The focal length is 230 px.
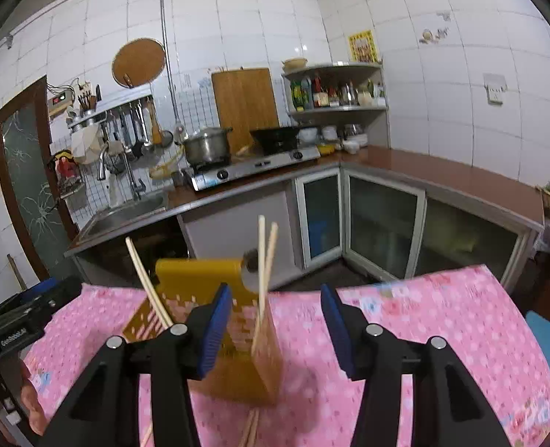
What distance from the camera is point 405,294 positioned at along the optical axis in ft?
1.084

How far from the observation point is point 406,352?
0.063m

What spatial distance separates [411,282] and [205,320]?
39.2 centimetres

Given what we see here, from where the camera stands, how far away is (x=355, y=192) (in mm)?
1230

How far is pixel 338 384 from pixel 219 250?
992 millimetres

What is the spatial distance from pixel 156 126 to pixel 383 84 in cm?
156.3

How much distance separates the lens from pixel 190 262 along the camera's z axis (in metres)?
0.230

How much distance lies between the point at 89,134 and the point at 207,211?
2.966 feet

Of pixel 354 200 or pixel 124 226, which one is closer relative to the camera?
pixel 124 226

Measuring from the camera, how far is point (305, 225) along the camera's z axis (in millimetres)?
1278

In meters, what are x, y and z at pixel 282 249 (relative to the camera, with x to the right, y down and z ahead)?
(0.047, 0.157, 1.351)

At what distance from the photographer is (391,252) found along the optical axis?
112.3cm

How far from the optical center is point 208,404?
8.40 inches

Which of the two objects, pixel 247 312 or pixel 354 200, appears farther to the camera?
pixel 354 200

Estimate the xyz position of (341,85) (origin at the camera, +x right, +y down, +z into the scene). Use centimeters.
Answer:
(49.4, -102.3, 140.6)

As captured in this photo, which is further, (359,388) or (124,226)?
(124,226)

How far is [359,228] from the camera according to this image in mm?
1316
